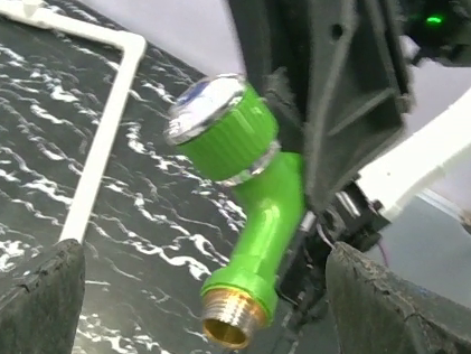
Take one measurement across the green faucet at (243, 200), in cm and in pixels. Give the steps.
Real size: about 9.2 cm
Opposite edges: (220, 77), (268, 324)
Apparent size = sqrt((268 - 220)^2 + (324 - 77)^2) = 252 px
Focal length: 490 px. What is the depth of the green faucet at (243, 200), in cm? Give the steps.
Depth = focal length * real size / apparent size = 490 * 9.2 / 252 = 17.9 cm
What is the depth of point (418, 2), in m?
0.311
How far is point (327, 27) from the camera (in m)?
0.217
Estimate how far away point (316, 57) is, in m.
0.218
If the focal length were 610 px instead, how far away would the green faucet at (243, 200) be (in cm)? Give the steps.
Depth = focal length * real size / apparent size = 610 * 9.2 / 252 = 22.3 cm
